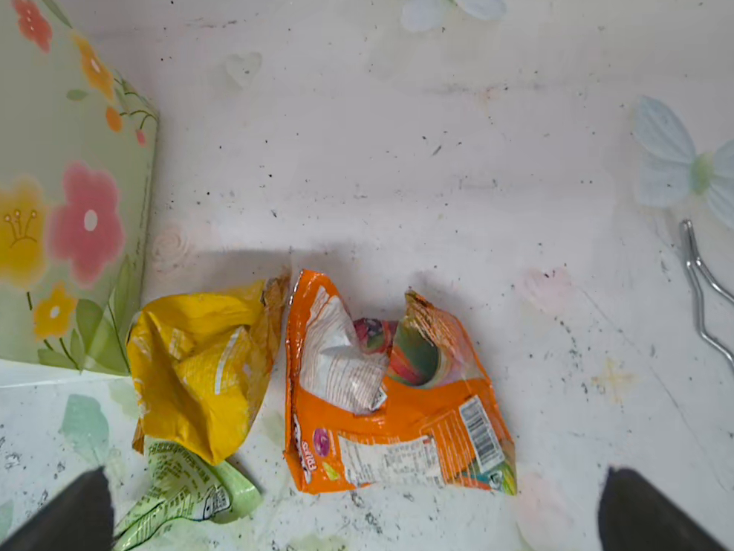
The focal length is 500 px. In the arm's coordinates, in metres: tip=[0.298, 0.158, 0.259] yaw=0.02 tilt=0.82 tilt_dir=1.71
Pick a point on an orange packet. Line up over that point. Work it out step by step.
Orange packet: at (392, 407)
Going straight down, the gripper lands at: (394, 437)
Error right in the picture ≈ -0.001 m
Error up in the picture ≈ 0.014 m
Picture right, in the arm's axes = (cos(yaw), sin(yaw)) = (cos(0.02), sin(0.02)) = (1.000, 0.020)
Picture up, in the arm's axes = (-sin(yaw), cos(yaw)) = (-0.020, 1.000)
Move = error right × picture right + error up × picture up = -0.001 × (1.000, 0.020) + 0.014 × (-0.020, 1.000) = (-0.001, 0.014) m
Target = tip + move = (0.298, 0.158) + (-0.001, 0.014) = (0.297, 0.172) m
Length of the move = √((-0.001)² + 0.014²) = 0.014 m
Lined up before moving (within 0.02 m)? 0.014 < 0.02, so yes
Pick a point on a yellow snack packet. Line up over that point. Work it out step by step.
Yellow snack packet: at (203, 343)
Going straight down, the gripper lands at: (394, 437)
Error right in the picture ≈ -0.111 m
Error up in the picture ≈ 0.048 m
Picture right, in the arm's axes = (cos(yaw), sin(yaw)) = (cos(0.02), sin(0.02)) = (1.000, 0.020)
Picture up, in the arm's axes = (-sin(yaw), cos(yaw)) = (-0.020, 1.000)
Move = error right × picture right + error up × picture up = -0.111 × (1.000, 0.020) + 0.048 × (-0.020, 1.000) = (-0.112, 0.046) m
Target = tip + move = (0.298, 0.158) + (-0.112, 0.046) = (0.186, 0.204) m
Length of the move = √((-0.112)² + 0.046²) = 0.121 m
Lined up before moving (within 0.02 m)? 0.121 ≥ 0.02, so no
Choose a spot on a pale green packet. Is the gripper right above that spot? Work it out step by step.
Pale green packet: at (199, 491)
Going straight down, the gripper lands at: (394, 437)
Error right in the picture ≈ -0.121 m
Error up in the picture ≈ -0.030 m
Picture right, in the arm's axes = (cos(yaw), sin(yaw)) = (cos(0.02), sin(0.02)) = (1.000, 0.020)
Picture up, in the arm's axes = (-sin(yaw), cos(yaw)) = (-0.020, 1.000)
Move = error right × picture right + error up × picture up = -0.121 × (1.000, 0.020) + (-0.030) × (-0.020, 1.000) = (-0.120, -0.032) m
Target = tip + move = (0.298, 0.158) + (-0.120, -0.032) = (0.178, 0.126) m
Length of the move = √((-0.120)² + (-0.032)²) = 0.124 m
Lined up (within 0.02 m)? 0.124 ≥ 0.02, so no
